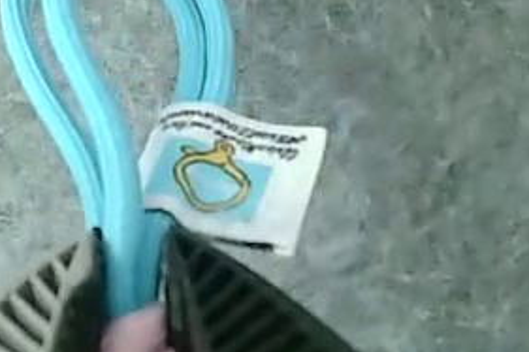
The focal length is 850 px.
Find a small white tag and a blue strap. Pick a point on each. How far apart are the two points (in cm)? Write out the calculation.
Small white tag: pixel (236, 177), depth ~ 14.1 cm
Blue strap: pixel (98, 149), depth ~ 13.7 cm
Gap in the image plane ~ 2.3 cm
Depth gap = 14.1 - 13.7 = 0.4 cm
Straight-line distance = sqrt(gap in the image plane**2 + depth gap**2) = sqrt(2.3**2 + 0.4**2) = 2.3 cm
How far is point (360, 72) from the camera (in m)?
0.211
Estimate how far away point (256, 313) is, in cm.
11.1
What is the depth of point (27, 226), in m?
0.217
